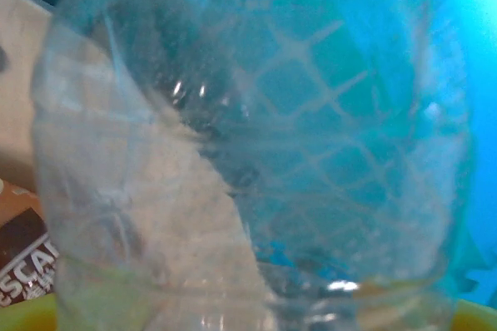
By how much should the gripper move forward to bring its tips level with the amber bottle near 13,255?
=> 4.7 centimeters
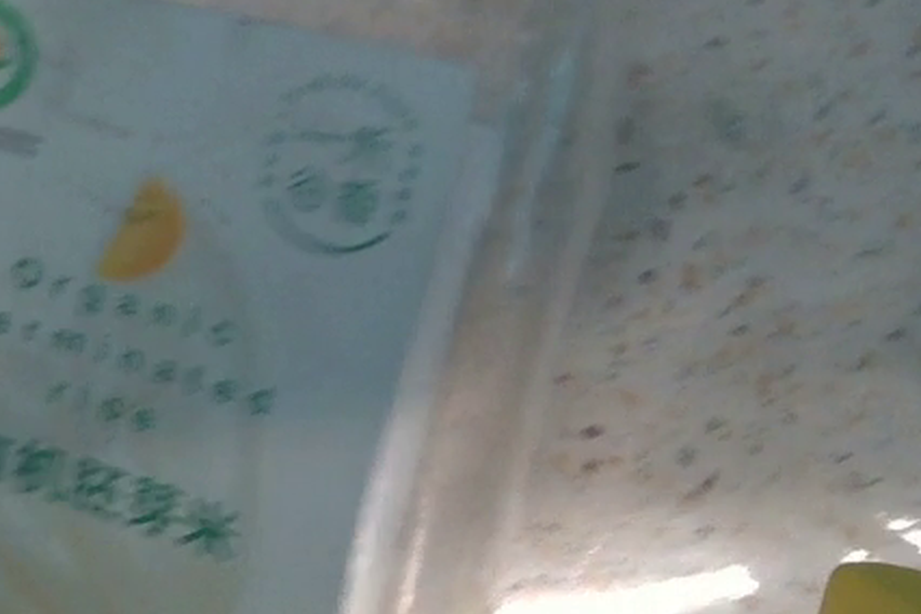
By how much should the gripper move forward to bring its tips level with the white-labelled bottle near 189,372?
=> 0.9 centimeters
